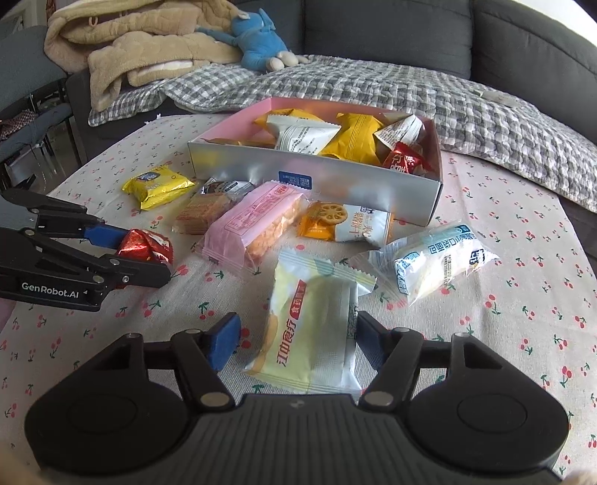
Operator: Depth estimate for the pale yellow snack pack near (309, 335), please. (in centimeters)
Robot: about 12.7 cm
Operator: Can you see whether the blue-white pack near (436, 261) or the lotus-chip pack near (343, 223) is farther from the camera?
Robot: the lotus-chip pack
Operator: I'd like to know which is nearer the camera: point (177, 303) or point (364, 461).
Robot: point (364, 461)
